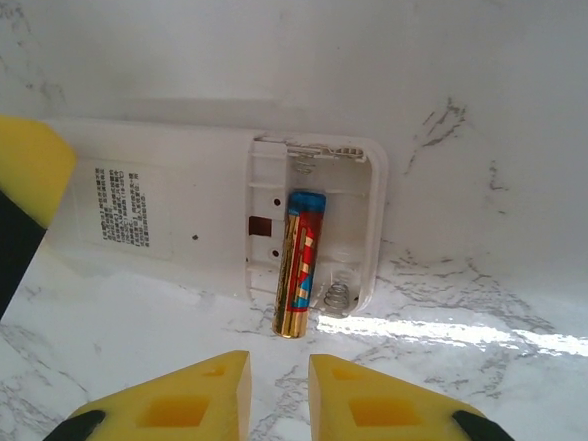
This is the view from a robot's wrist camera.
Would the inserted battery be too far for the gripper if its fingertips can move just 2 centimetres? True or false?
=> True.
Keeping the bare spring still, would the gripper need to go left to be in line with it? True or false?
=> False.
